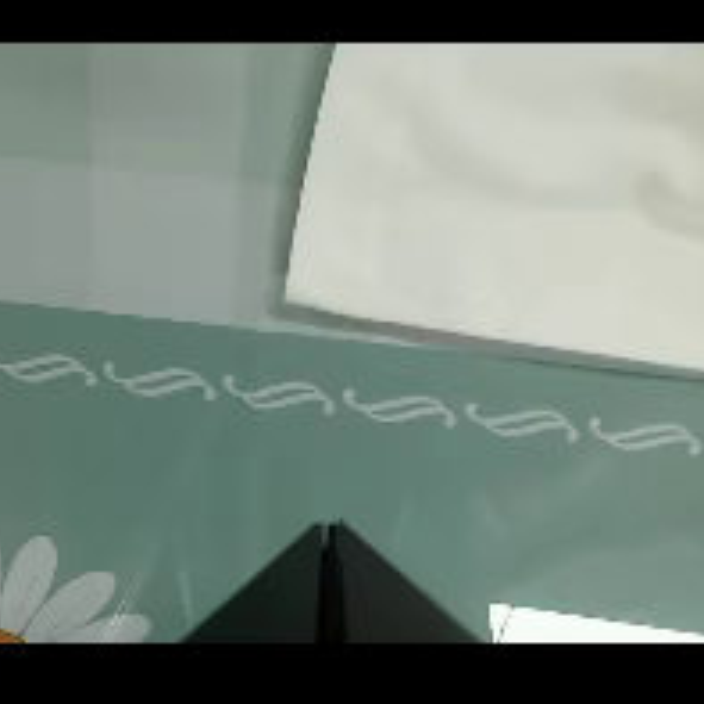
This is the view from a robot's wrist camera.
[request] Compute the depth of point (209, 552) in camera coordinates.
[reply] Approx. 27.7 cm.
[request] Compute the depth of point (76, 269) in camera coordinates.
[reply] Approx. 24.8 cm.
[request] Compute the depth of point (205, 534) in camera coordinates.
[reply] Approx. 27.5 cm.
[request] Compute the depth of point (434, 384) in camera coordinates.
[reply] Approx. 25.8 cm.
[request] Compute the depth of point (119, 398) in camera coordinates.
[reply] Approx. 26.1 cm.
